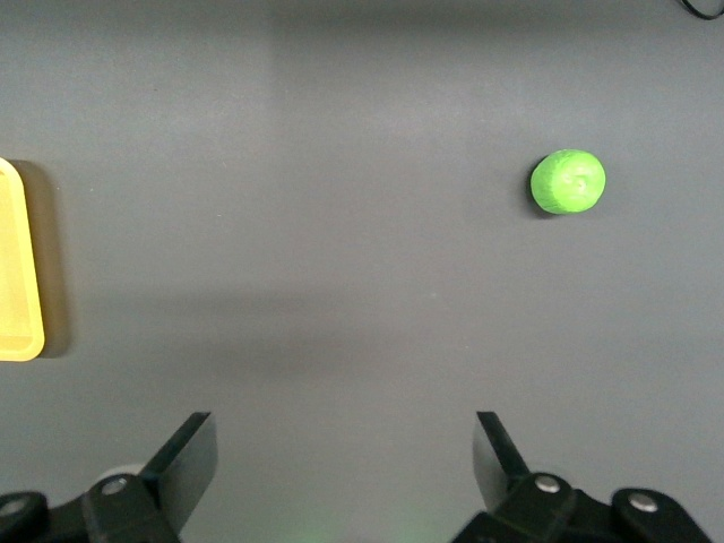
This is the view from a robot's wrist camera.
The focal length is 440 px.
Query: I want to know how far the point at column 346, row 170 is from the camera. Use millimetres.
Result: approx. 536 millimetres
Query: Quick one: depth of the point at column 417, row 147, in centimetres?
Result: approx. 52.9 centimetres
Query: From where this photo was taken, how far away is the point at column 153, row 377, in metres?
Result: approx. 0.605 metres
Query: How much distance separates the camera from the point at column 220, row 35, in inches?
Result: approx. 19.9 inches
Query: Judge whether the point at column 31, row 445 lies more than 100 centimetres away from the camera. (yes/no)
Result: no
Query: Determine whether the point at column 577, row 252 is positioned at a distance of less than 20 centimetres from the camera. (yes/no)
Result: no
